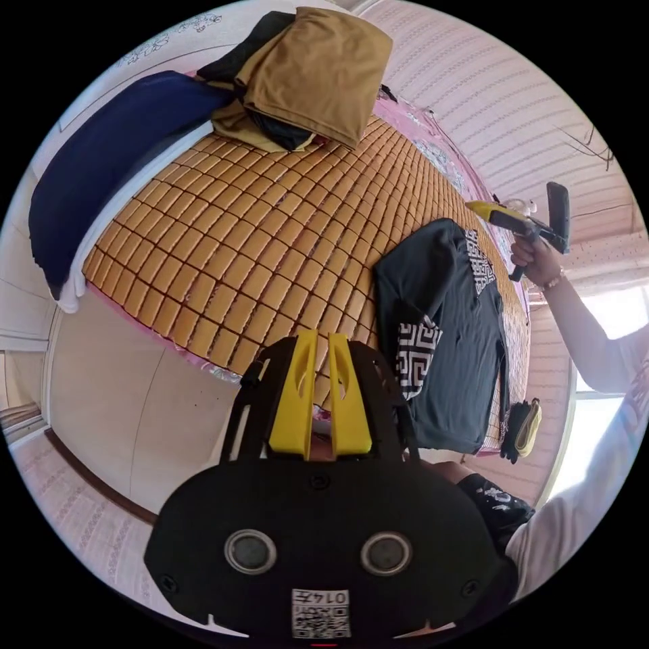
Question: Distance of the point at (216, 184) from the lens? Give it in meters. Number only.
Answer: 0.172

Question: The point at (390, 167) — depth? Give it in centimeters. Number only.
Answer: 31.1

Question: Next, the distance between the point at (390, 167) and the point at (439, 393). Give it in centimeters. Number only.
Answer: 47.5

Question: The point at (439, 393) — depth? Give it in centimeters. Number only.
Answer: 29.4

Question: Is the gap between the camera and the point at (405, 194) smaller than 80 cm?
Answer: yep

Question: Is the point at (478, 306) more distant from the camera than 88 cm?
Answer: nope

